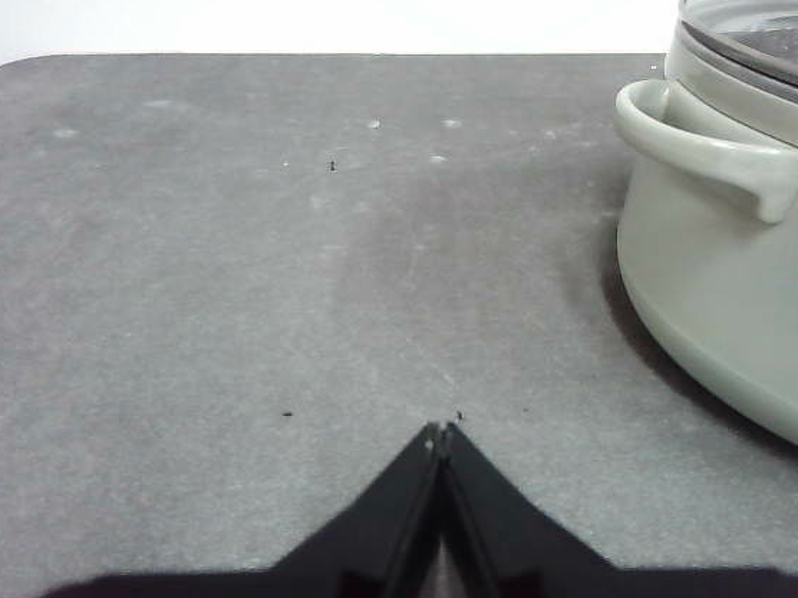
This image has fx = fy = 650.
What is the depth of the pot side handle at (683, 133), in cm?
21.2
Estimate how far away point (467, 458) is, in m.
0.11
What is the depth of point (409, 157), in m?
0.48
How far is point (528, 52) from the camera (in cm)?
71.2
